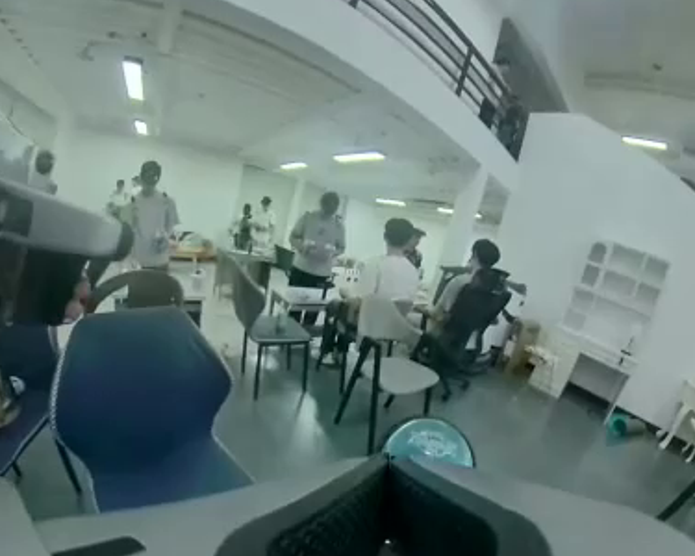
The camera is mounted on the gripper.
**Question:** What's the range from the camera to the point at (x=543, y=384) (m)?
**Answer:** I'd estimate 2.930 m.

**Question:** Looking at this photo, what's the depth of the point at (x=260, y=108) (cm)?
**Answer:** About 426.0 cm.

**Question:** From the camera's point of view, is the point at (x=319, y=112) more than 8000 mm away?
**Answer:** No.

